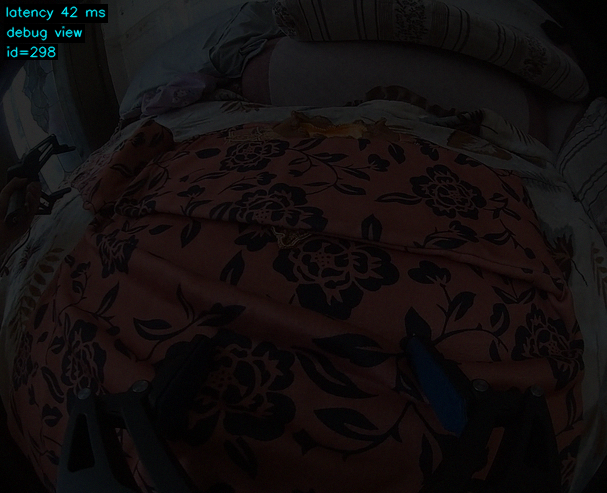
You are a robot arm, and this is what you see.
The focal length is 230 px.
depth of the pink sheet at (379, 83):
0.353 m
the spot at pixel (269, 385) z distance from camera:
0.094 m
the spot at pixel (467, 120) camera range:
0.292 m
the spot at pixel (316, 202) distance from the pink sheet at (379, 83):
0.405 m
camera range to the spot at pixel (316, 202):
0.166 m
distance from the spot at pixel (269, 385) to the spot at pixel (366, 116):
0.402 m
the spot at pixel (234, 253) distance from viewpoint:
0.149 m
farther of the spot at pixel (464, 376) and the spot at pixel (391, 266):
the spot at pixel (391, 266)
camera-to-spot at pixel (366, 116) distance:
0.325 m
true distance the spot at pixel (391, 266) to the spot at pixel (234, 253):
0.101 m
